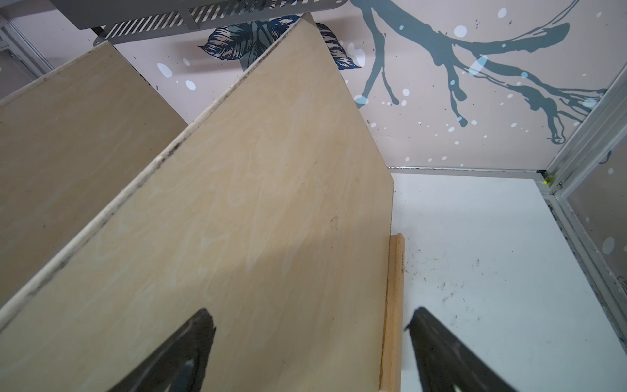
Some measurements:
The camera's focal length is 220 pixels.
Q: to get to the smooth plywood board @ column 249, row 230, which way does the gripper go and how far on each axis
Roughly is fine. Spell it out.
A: two inches left, zero inches up, two inches forward
